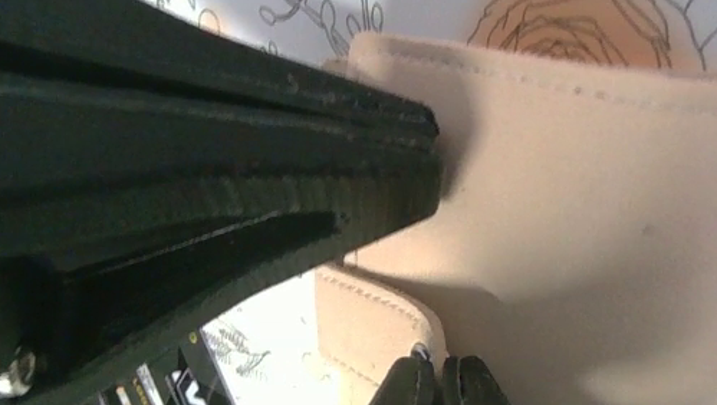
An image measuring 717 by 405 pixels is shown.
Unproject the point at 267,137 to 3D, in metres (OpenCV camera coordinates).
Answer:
(-0.011, -0.008, 0.076)

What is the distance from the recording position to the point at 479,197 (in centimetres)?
9.0

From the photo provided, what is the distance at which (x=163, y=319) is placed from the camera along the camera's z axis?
9.5 centimetres

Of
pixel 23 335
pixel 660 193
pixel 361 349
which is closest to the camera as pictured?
pixel 660 193

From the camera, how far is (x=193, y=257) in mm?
98

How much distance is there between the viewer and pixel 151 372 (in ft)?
0.796

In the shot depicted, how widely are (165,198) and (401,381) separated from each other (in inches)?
1.50

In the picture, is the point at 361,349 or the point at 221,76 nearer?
the point at 221,76

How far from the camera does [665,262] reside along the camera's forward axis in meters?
0.073

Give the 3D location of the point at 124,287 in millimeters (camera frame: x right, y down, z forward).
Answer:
(-35, 13, 99)

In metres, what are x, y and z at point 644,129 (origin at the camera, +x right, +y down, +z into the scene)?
(0.035, -0.009, 0.070)

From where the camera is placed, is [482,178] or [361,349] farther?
[361,349]

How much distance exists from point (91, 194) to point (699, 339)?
2.86 inches

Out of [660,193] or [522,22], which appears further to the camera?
[522,22]

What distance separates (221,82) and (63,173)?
2.2cm

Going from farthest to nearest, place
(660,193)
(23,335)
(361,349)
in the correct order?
(361,349), (23,335), (660,193)

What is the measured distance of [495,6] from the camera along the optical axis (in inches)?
3.81

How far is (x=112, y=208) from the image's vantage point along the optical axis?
2.69 inches

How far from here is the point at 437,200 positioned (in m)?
0.093

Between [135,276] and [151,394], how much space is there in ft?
0.547

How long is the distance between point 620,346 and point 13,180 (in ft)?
0.236

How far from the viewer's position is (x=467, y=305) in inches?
3.76

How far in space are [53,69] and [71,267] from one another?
0.041 m
